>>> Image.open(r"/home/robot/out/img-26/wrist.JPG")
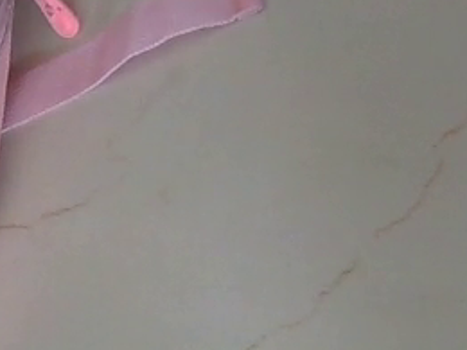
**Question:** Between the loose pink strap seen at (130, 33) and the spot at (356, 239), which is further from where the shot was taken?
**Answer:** loose pink strap seen at (130, 33)

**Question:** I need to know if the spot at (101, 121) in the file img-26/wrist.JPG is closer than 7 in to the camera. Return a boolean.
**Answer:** false

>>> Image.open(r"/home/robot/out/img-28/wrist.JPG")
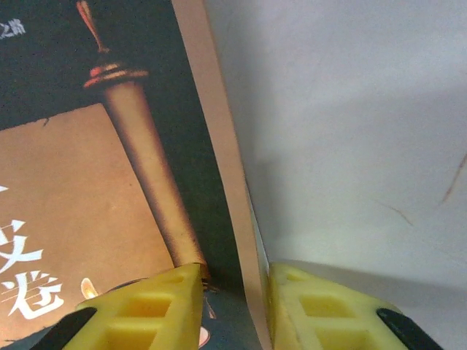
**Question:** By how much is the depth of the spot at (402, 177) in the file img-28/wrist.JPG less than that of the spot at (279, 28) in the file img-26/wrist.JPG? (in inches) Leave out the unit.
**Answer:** 8.7

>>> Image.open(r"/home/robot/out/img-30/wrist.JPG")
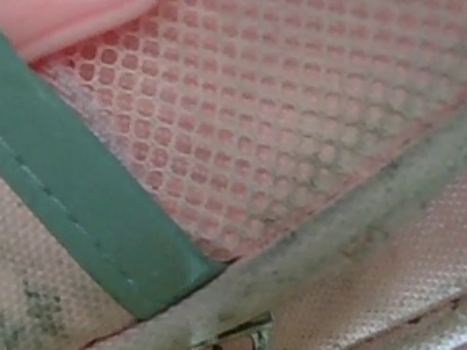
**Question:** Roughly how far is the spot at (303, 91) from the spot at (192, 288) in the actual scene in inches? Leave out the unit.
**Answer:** 1.0

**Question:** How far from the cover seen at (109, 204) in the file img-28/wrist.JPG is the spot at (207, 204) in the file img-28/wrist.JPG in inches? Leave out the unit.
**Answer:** 1.2

